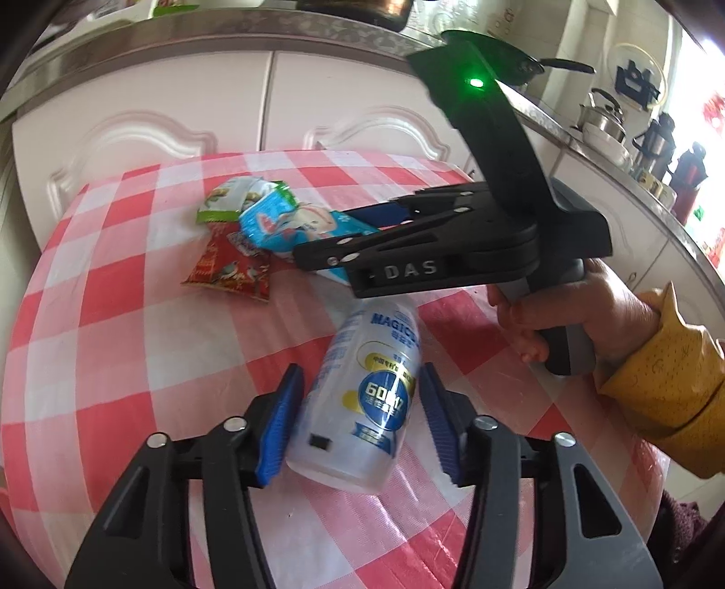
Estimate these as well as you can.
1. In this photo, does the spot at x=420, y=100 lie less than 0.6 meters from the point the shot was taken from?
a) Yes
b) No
a
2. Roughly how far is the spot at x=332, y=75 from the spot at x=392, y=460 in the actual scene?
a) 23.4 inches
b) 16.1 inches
b
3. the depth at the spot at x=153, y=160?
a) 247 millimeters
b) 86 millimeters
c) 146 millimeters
a
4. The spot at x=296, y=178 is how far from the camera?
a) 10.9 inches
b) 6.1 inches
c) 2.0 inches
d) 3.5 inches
a
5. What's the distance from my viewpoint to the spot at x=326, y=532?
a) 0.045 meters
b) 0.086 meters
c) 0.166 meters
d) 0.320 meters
b
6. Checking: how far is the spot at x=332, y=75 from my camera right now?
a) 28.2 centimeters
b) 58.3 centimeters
a
